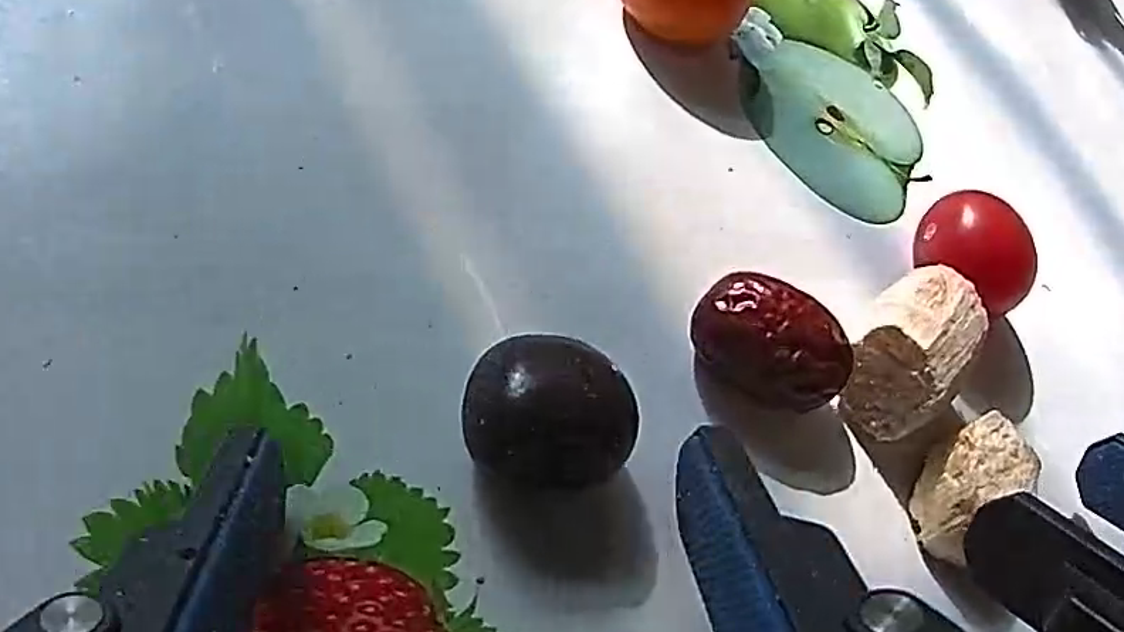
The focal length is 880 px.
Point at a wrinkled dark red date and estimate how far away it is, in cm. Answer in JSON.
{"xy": [771, 338], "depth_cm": 14.8}
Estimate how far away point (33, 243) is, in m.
0.139
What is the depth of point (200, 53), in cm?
17.0
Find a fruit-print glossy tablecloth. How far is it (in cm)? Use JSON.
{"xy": [90, 139], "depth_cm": 15.2}
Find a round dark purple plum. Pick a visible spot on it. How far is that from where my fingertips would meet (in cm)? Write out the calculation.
Where the fingertips would meet: at (480, 442), depth ~ 13.1 cm
Round dark purple plum: at (551, 409), depth ~ 12.7 cm
Forward = object depth - fingertip depth = 12.7 - 13.1 = -0.4 cm
Right of the fingertips ~ 1.1 cm
Down from the fingertips ~ -0.6 cm
Distance = sqrt(forward**2 + right**2 + down**2) = sqrt((-0.4)**2 + 1.1**2 + (-0.6)**2) = 1.3 cm
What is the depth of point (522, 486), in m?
0.139
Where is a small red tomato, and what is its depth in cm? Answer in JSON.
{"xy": [977, 246], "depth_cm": 16.9}
